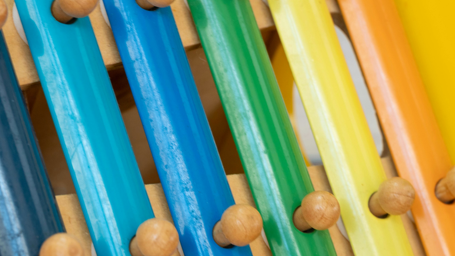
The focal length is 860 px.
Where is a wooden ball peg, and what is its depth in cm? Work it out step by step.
Location: (238, 226)
Endpoints: (214, 239), (260, 214)
Apparent size = √((260 − 214)² + (239 − 214)²) = 52 px
Physical size ≈ 1.5 cm
Depth = focal length × physical size / apparent size = 860 × 1.5 / 52 = 24.8 cm
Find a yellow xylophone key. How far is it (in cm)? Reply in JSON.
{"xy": [328, 92], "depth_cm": 28.0}
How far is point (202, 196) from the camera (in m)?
0.255
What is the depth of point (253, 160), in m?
0.266
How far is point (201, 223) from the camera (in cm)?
25.2
